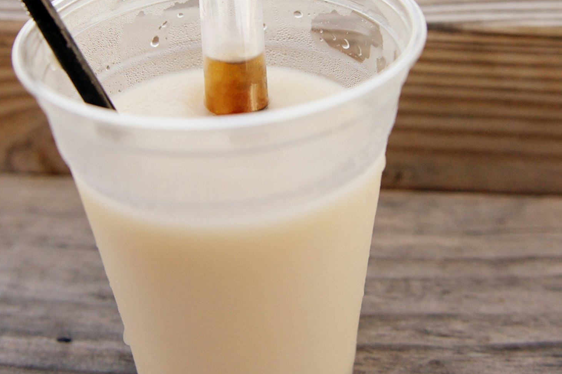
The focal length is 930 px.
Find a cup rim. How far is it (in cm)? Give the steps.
Position in the image: (225, 119)
Edge pixels: (17, 77), (423, 42)
Span in pixels = √((423 − 17)² + (77 − 42)²) = 408 px
True span ≈ 8.9 cm
Depth = focal length × true span / span in pixels = 930 × 8.9 / 408 = 20.3 cm
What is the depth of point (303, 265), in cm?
23.4
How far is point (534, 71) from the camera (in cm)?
32.4
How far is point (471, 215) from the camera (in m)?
0.335
